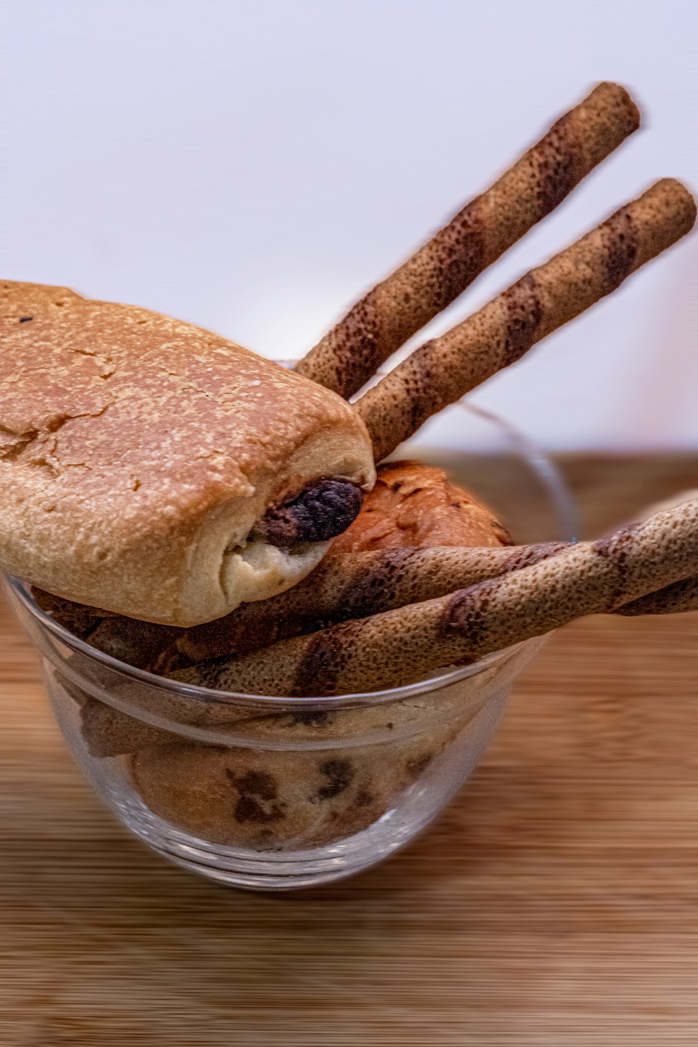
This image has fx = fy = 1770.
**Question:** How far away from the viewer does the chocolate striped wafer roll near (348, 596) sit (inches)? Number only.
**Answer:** 13.9

